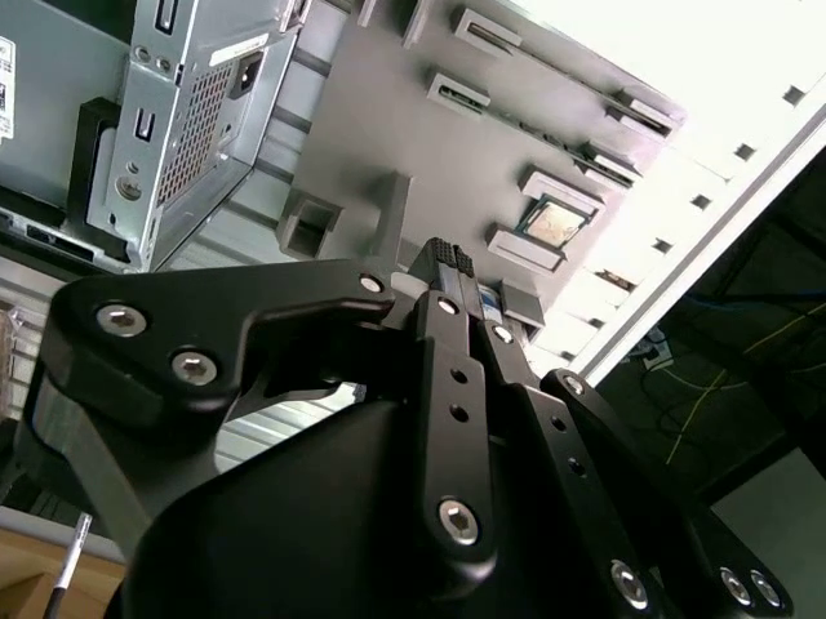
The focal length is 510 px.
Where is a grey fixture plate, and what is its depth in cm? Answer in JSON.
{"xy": [377, 125], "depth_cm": 33.5}
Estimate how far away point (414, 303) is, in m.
0.129
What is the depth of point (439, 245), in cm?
16.4
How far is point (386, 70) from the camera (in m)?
0.315
